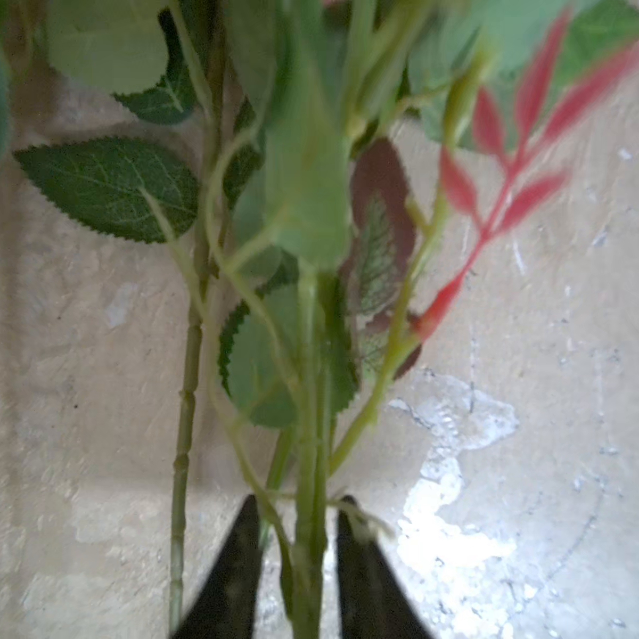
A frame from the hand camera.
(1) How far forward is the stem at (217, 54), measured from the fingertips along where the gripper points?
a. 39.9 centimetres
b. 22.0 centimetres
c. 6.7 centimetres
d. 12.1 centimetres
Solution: c.
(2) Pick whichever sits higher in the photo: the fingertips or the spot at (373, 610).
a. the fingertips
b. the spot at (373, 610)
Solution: a.
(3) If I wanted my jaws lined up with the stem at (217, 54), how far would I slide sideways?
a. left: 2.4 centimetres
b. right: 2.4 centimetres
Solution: a.
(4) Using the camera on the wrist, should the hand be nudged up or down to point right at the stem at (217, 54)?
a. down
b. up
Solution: b.
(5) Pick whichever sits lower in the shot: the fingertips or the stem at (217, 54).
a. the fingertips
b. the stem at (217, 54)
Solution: a.
